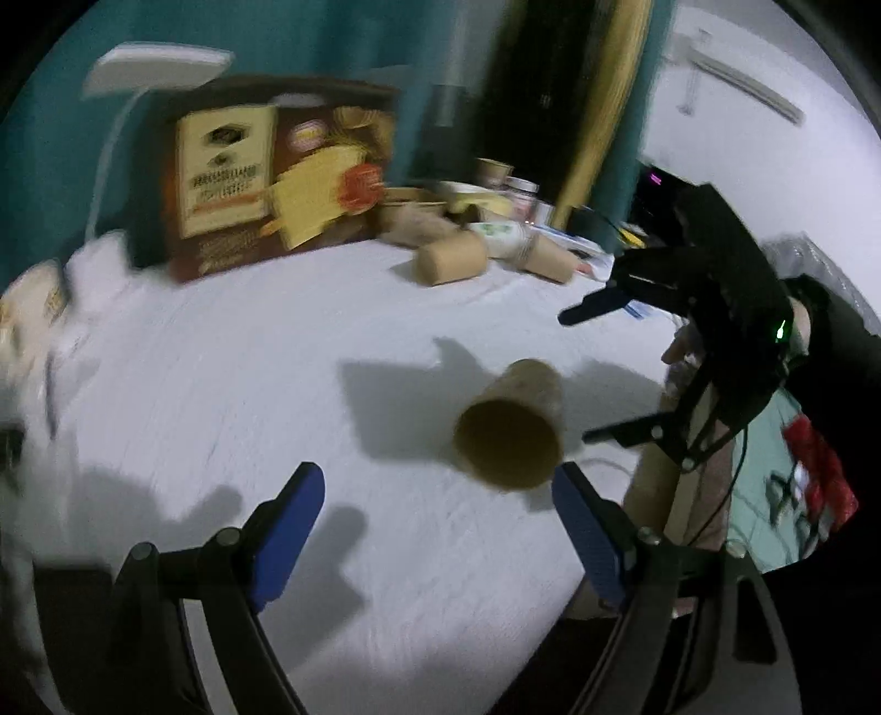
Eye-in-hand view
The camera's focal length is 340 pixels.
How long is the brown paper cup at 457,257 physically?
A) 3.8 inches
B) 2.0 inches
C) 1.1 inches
A
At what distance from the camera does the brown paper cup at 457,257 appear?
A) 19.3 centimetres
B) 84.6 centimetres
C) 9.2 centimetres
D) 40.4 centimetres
D
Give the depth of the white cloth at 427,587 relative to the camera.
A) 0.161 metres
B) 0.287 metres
A
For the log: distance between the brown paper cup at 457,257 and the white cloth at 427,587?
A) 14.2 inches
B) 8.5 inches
A
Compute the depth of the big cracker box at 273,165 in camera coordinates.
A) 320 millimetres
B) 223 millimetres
A
